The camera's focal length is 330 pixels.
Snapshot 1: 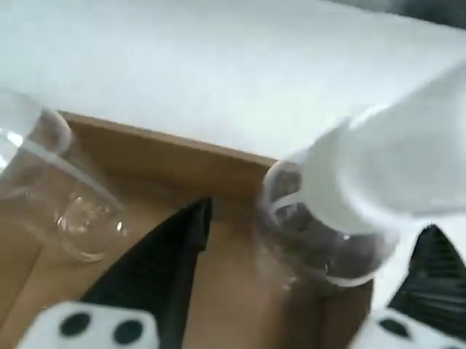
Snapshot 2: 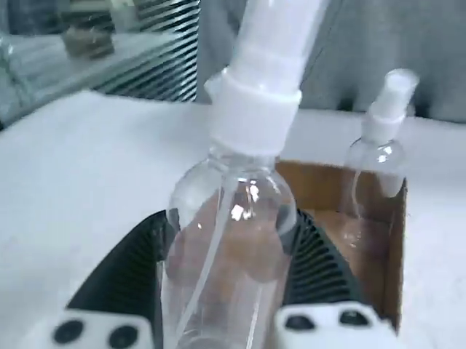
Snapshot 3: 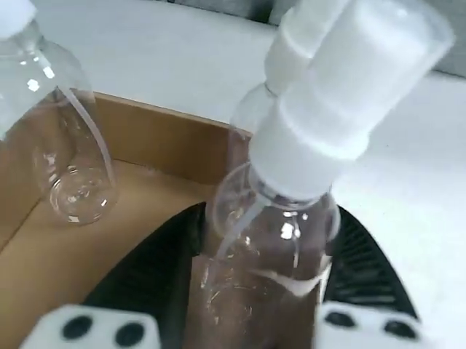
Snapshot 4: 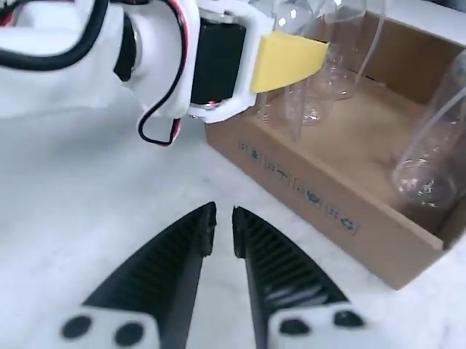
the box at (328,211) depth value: 0.180 m
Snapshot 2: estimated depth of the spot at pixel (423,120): 0.456 m
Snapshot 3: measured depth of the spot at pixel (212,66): 0.303 m
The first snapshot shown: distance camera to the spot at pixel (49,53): 0.255 m
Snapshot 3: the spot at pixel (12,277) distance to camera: 0.170 m
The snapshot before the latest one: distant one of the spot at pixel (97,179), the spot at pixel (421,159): The spot at pixel (421,159)
